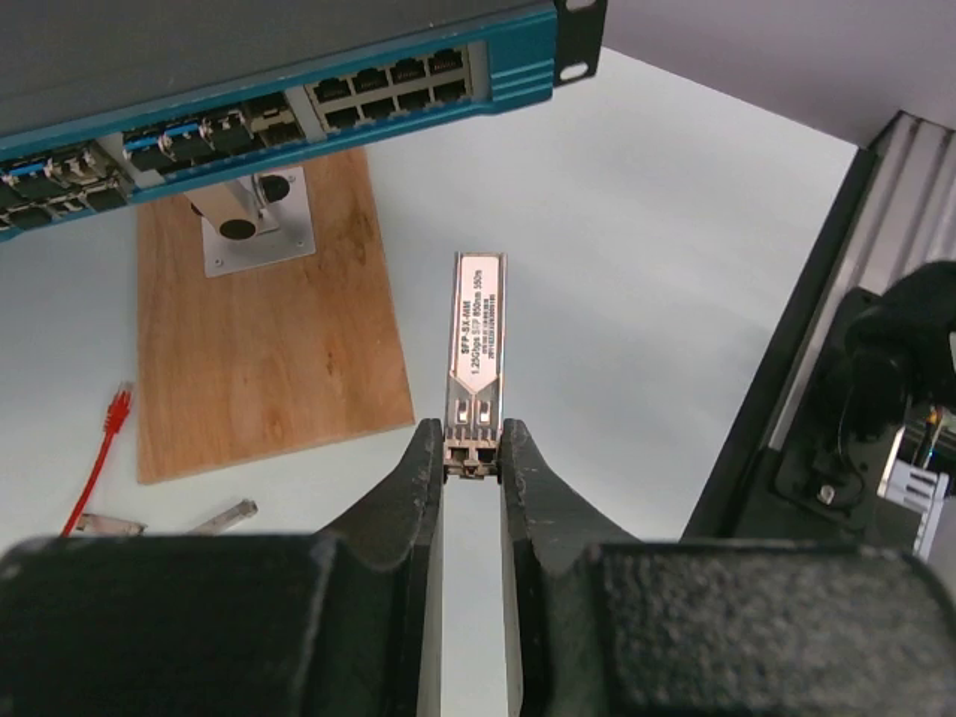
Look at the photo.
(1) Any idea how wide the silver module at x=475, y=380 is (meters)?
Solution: 0.012
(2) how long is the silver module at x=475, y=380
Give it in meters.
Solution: 0.053
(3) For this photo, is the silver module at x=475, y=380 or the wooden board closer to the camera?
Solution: silver module
